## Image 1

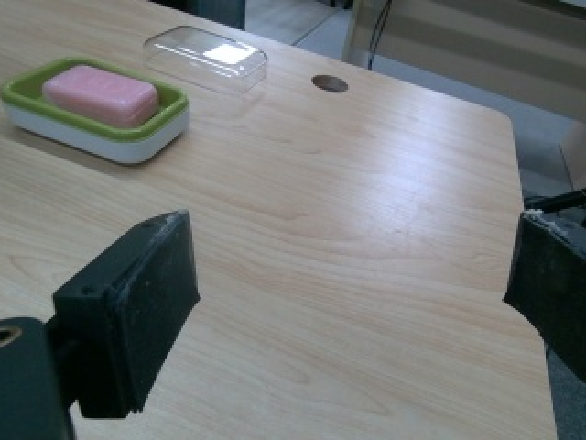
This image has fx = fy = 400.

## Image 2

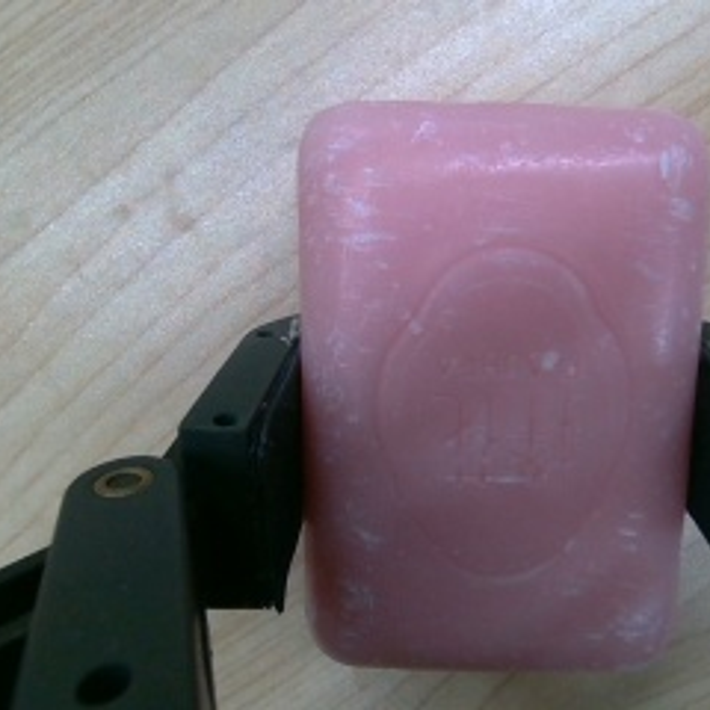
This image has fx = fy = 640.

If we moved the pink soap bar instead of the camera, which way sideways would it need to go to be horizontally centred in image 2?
Left
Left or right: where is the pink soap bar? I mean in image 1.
Left
